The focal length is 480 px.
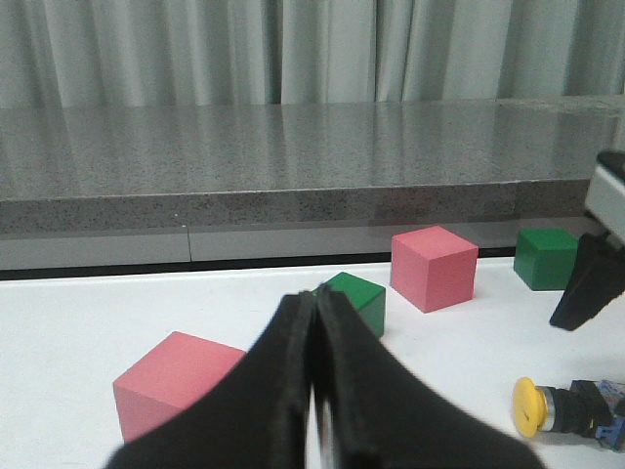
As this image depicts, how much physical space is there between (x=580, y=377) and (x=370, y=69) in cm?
87.1

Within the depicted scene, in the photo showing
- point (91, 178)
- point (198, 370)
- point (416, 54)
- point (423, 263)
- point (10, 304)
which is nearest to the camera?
point (198, 370)

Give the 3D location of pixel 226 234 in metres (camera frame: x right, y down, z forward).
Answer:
(-0.101, 0.024, 0.552)

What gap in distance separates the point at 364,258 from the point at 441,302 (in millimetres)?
126

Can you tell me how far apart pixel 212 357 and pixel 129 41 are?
937mm

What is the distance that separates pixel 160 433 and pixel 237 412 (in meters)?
0.010

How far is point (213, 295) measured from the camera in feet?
1.661

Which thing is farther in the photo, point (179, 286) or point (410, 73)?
point (410, 73)

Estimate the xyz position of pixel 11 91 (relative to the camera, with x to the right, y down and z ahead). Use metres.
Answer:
(-0.680, -0.274, 1.087)

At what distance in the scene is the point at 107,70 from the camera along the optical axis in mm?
1111

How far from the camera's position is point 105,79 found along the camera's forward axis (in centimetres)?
112.0

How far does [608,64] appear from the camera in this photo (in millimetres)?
1157

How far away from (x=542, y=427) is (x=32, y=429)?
1.152 feet

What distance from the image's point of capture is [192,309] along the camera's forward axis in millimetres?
484

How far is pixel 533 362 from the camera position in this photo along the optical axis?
0.400 metres

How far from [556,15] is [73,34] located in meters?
1.097

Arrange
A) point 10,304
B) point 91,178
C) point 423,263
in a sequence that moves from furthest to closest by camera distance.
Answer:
1. point 91,178
2. point 10,304
3. point 423,263

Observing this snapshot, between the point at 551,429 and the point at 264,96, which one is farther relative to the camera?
the point at 264,96

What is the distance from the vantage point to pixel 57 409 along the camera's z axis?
36.0 centimetres

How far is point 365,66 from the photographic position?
110.7 cm

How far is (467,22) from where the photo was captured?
1.136 meters

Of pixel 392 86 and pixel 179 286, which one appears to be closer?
pixel 179 286

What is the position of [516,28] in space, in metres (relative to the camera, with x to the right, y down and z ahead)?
(0.484, -0.439, 1.152)
